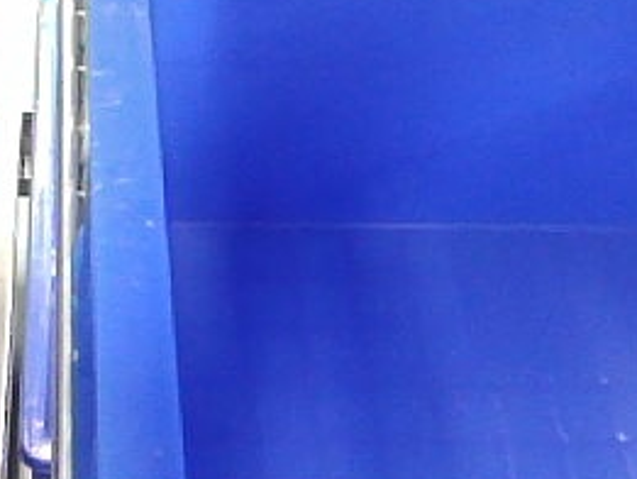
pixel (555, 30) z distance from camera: 41.3 cm
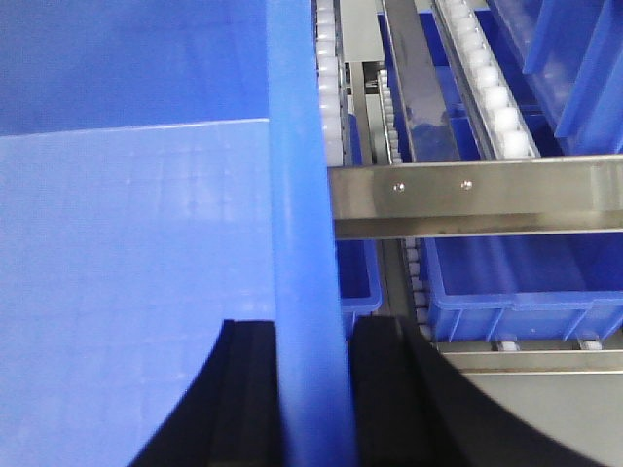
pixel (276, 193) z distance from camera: 12.7 cm
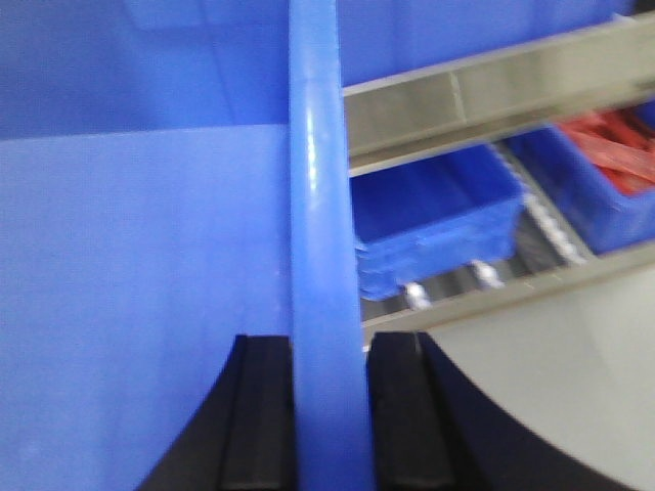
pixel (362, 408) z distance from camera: 10.3 cm
